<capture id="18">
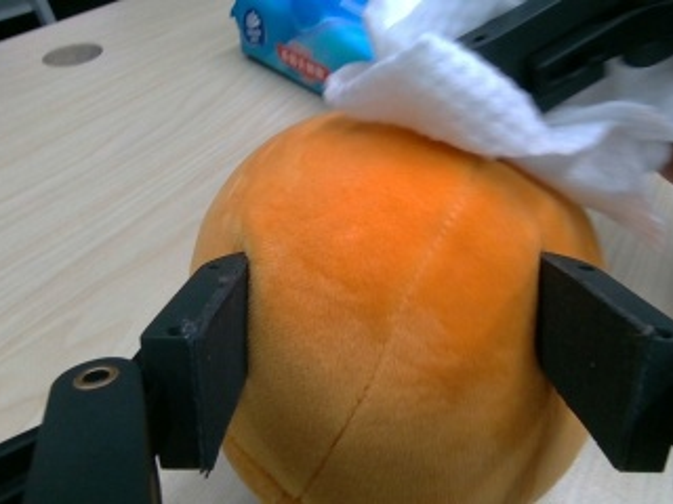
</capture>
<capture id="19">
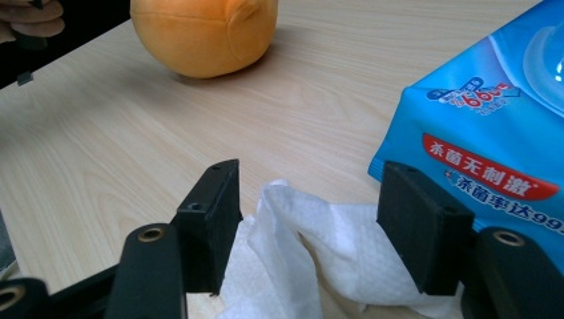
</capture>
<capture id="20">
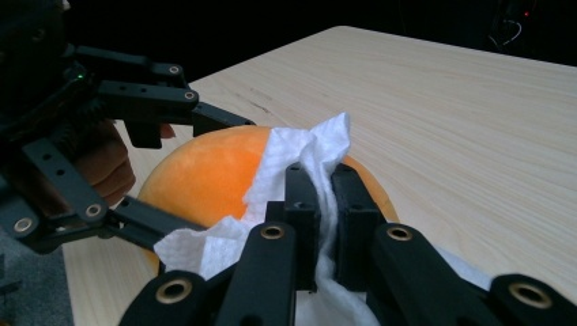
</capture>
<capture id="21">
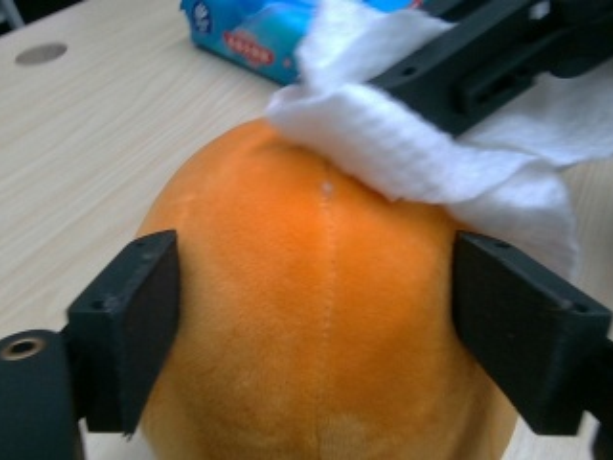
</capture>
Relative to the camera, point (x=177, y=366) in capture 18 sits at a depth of 6.5 centimetres.
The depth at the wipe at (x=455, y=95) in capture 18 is 9.1 centimetres.
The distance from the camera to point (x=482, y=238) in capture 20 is 21.5 centimetres.
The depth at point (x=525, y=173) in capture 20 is 25.7 centimetres.
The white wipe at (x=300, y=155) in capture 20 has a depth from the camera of 10.7 centimetres.
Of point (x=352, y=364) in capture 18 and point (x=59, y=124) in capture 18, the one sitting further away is point (x=59, y=124) in capture 18.
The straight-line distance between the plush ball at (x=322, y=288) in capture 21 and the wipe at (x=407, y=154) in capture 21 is 3.5 centimetres.
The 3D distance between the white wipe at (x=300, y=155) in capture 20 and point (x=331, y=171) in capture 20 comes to 1.3 centimetres.
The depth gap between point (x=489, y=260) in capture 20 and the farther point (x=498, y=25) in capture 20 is 129.5 centimetres.
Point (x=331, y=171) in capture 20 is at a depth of 10.3 centimetres.
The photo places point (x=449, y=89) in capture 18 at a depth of 9.0 centimetres.
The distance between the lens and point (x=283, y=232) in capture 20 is 7.0 centimetres.
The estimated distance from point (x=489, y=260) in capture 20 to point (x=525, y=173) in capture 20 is 10.6 centimetres.
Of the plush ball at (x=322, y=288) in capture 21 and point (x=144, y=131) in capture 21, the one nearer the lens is the plush ball at (x=322, y=288) in capture 21.
